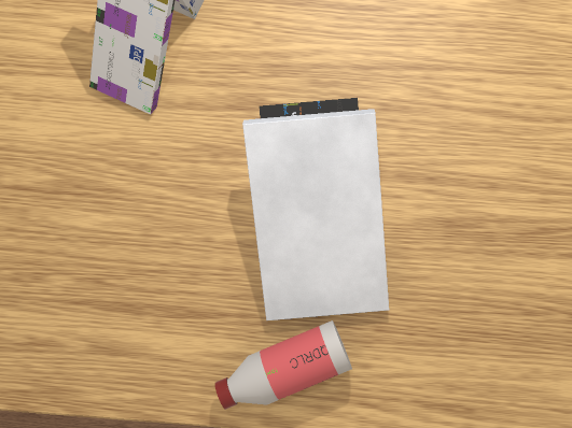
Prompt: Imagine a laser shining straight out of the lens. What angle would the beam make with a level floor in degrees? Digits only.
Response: 85

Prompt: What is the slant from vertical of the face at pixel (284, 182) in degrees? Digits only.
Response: 66

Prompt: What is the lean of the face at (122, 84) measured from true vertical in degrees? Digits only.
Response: 41

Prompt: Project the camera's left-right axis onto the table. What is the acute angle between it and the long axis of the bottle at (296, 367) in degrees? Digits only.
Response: 22

